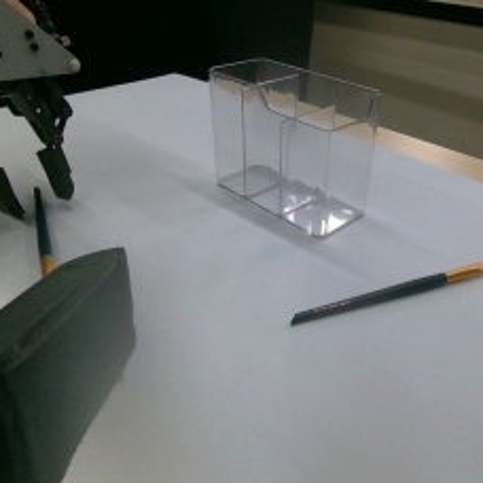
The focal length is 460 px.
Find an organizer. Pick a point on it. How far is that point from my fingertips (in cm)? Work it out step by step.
Where the fingertips would meet: at (342, 261), depth ≈ 11.2 cm
Organizer: at (299, 149), depth ≈ 31.6 cm
Ahead = object depth - fingertip depth = 31.6 - 11.2 = 20.4 cm
Right of the fingertips ≈ -1.3 cm
Down from the fingertips ≈ -6.5 cm
Distance = sqrt(ahead^2 + right^2 + down^2) = sqrt(20.4^2 + (-1.3)^2 + (-6.5)^2) = 21.4 cm
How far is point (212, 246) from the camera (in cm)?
33.0
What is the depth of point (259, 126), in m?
0.336
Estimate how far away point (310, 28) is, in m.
1.481
